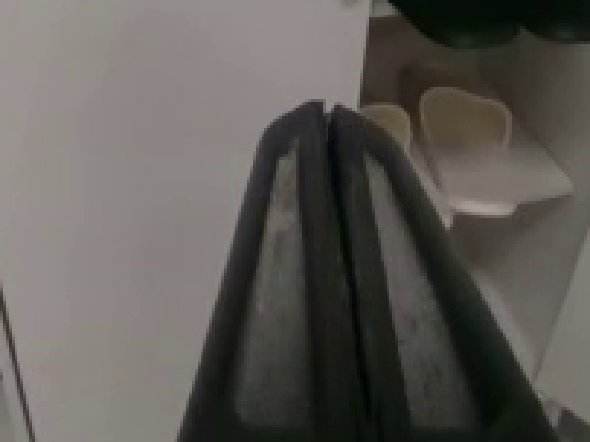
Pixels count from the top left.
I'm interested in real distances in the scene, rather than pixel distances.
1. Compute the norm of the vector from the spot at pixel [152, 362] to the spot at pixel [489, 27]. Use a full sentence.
From the spot at pixel [152, 362] to the spot at pixel [489, 27] it is 0.345 metres.
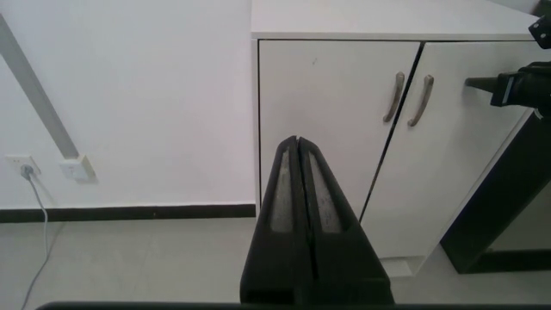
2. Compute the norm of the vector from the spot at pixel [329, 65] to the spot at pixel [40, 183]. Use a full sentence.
From the spot at pixel [329, 65] to the spot at pixel [40, 183] it is 1.032 metres.
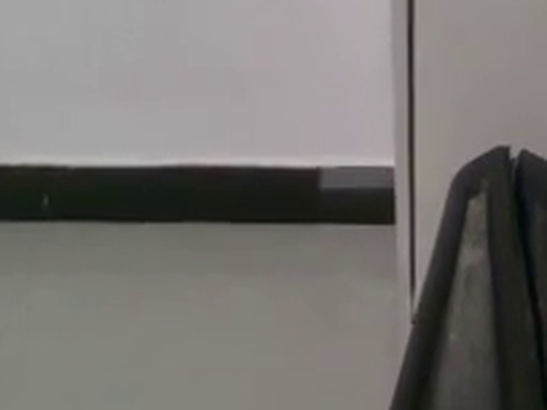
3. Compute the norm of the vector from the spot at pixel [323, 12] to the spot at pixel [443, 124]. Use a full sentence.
From the spot at pixel [323, 12] to the spot at pixel [443, 124] it is 0.307 metres.
